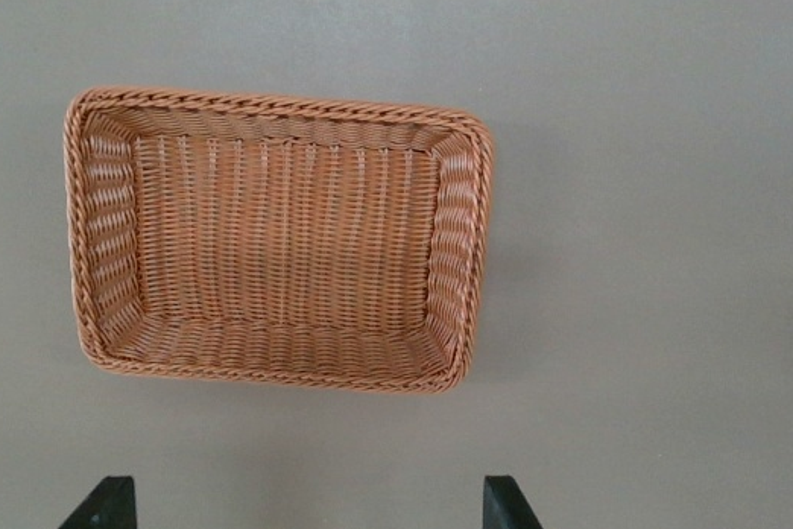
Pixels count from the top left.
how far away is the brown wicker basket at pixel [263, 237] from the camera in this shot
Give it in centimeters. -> approx. 55.1 cm
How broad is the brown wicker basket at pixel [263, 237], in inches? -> approx. 9.6 in
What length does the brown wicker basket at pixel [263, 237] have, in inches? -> approx. 13.5 in
